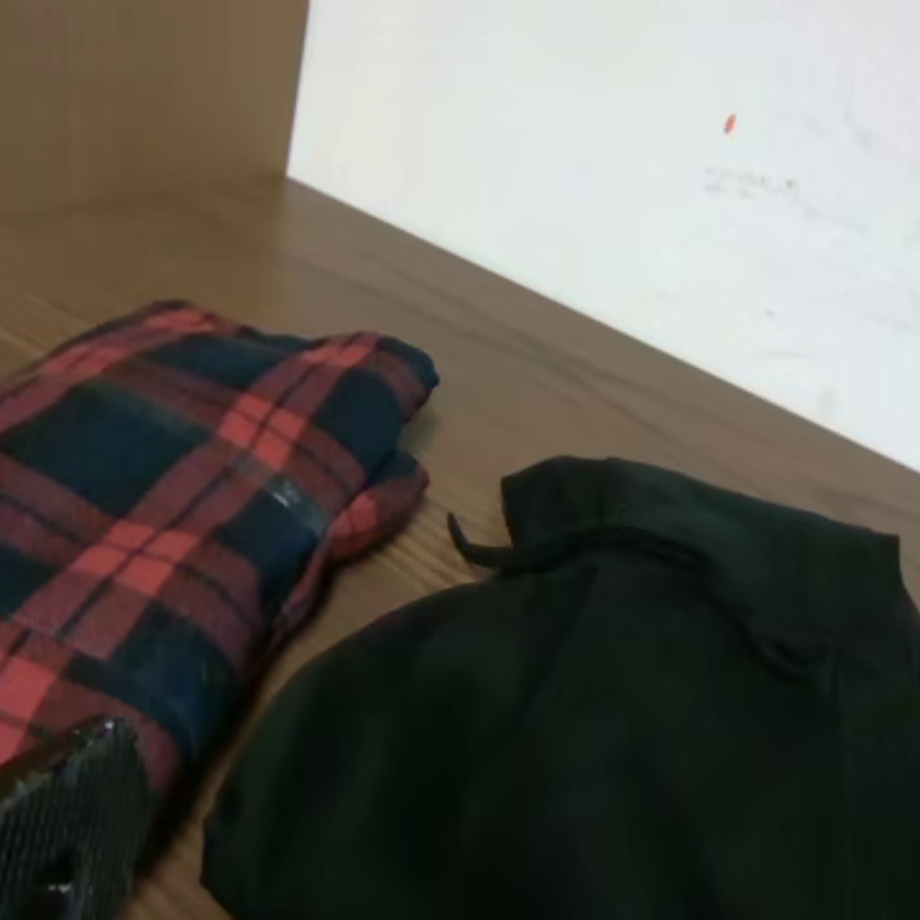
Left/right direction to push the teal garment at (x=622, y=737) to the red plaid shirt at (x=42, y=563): left.
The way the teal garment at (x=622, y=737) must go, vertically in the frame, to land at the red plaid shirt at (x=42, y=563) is up.
